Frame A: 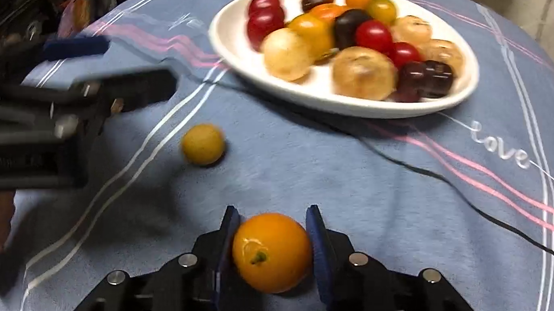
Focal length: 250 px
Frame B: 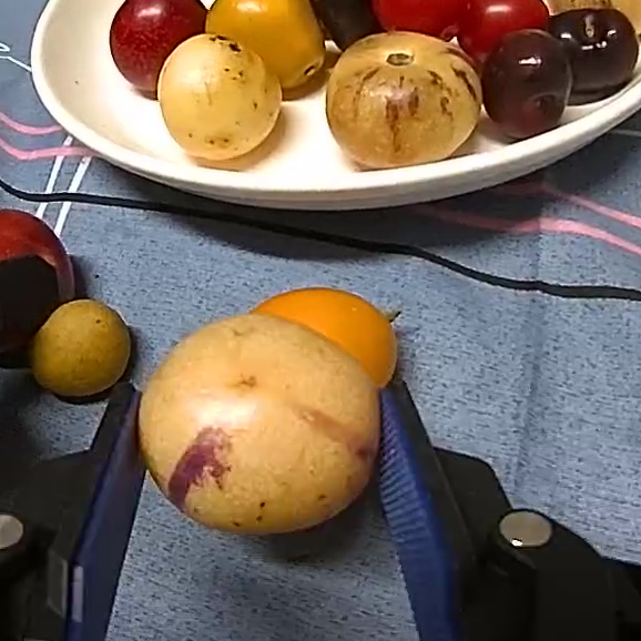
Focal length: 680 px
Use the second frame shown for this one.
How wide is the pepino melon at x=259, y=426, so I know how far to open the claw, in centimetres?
3.9
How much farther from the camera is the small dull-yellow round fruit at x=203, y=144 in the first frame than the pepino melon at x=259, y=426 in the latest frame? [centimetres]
4.1
